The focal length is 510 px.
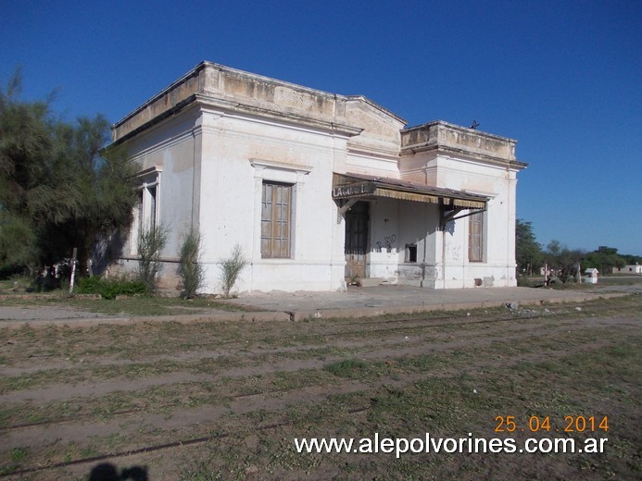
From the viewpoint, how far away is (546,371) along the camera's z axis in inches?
278

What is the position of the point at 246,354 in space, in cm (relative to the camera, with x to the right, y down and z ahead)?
(-108, 166, 746)

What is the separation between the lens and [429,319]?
11.7 metres

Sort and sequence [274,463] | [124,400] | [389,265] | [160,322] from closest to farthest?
[274,463]
[124,400]
[160,322]
[389,265]

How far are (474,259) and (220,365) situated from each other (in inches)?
615

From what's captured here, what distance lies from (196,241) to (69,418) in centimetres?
917

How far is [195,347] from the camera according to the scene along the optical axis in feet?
25.5

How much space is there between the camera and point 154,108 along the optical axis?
1708 cm

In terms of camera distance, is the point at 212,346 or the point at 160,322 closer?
the point at 212,346

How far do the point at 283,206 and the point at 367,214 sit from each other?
15.1 ft

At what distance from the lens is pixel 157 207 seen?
1595 cm

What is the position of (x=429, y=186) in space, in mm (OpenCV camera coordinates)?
(3812, -1906, 18094)

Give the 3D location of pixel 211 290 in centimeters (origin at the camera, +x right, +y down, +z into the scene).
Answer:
(-293, 135, 1379)

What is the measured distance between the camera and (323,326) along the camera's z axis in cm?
1030

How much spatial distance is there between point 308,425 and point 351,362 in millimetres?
2372

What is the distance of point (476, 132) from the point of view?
65.8 ft

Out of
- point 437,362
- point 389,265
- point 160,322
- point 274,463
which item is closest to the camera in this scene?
point 274,463

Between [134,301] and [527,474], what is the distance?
35.3ft

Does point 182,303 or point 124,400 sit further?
point 182,303

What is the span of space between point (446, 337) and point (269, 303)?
188 inches

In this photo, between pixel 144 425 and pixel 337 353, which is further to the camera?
pixel 337 353

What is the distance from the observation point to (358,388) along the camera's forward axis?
5957mm

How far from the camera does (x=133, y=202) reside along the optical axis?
17.2 metres
